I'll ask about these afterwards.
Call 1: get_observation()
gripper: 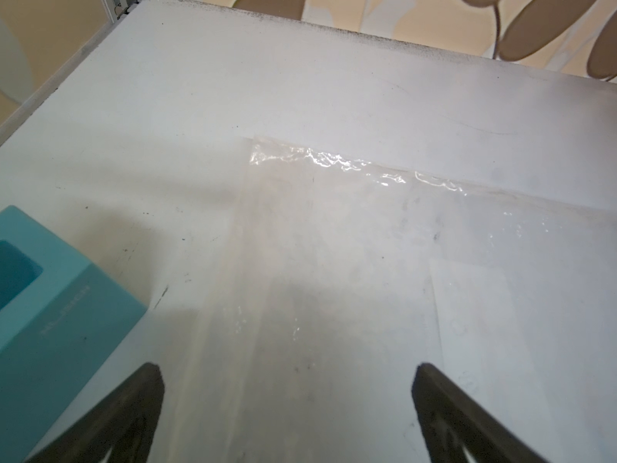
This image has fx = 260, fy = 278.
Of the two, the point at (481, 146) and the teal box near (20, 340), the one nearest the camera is the teal box near (20, 340).
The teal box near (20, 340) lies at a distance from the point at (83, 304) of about 1.9 cm.
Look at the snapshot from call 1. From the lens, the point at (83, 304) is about 9.2 cm away.
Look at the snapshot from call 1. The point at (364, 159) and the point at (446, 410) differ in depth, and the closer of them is the point at (446, 410).
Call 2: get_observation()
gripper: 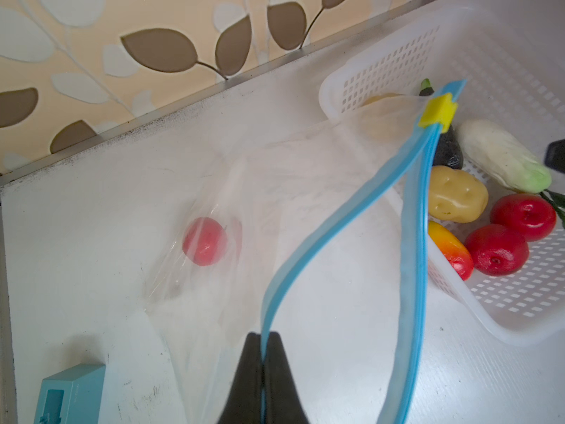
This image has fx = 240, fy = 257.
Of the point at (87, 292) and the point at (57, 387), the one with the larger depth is the point at (87, 292).
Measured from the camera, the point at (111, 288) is 35.6 cm away.
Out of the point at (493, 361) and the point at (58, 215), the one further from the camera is the point at (58, 215).
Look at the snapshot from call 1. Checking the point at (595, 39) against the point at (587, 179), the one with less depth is the point at (587, 179).
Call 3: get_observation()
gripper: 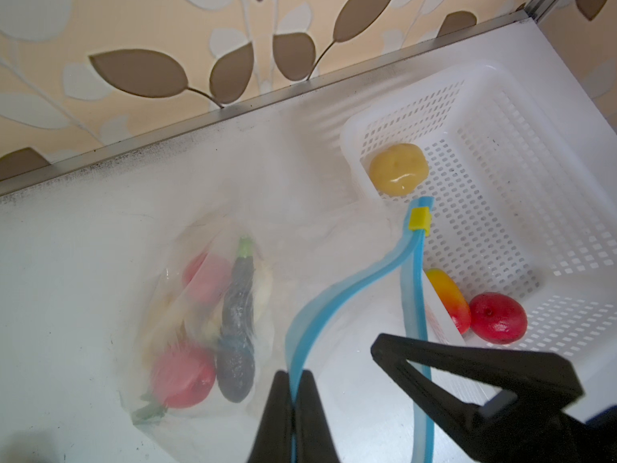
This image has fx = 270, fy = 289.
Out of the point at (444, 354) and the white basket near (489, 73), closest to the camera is the point at (444, 354).
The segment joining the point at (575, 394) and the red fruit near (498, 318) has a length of 26.5 cm.
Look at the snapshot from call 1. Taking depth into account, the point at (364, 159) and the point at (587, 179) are 20.9 cm apart.
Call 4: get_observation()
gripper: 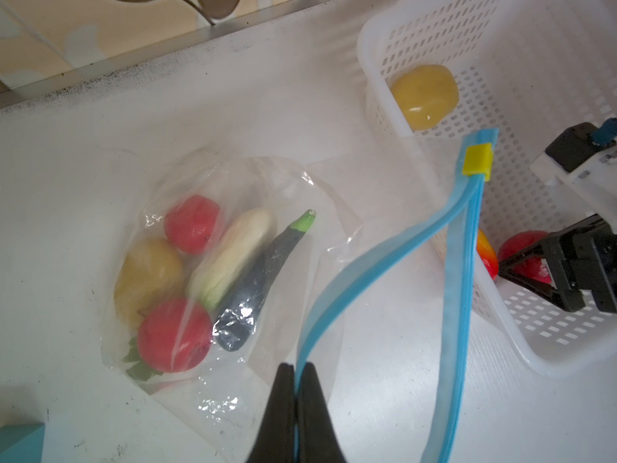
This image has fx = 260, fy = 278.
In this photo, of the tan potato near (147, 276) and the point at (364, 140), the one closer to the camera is the tan potato near (147, 276).
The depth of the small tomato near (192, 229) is 25.5 cm.
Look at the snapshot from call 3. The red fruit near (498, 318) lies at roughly 34.2 cm from the camera.
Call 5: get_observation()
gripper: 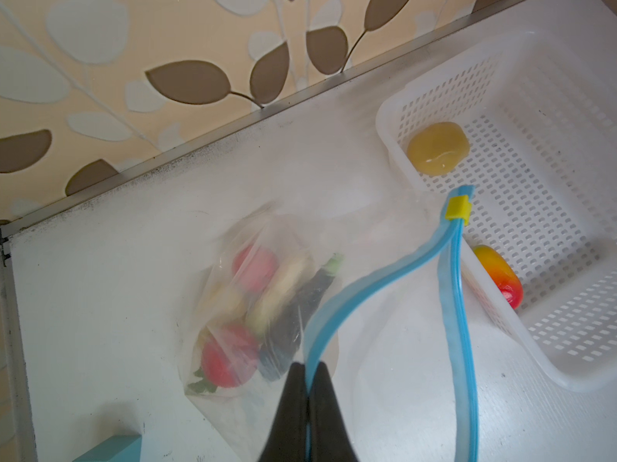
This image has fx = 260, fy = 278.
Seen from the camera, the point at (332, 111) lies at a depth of 44.5 cm.
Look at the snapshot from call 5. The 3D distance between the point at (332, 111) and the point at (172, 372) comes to 45.3 cm.
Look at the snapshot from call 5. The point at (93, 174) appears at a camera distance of 44.1 cm.
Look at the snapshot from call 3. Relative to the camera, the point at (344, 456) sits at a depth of 33.5 cm.
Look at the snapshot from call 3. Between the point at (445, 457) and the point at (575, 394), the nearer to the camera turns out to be the point at (575, 394).
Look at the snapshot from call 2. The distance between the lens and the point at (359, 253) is 36.9 cm.
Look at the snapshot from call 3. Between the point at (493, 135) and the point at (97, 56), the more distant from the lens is the point at (493, 135).
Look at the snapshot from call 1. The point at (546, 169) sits 25.2 cm from the camera.
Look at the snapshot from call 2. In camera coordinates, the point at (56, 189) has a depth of 39.9 cm.
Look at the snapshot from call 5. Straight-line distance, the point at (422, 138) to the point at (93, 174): 53.4 cm.
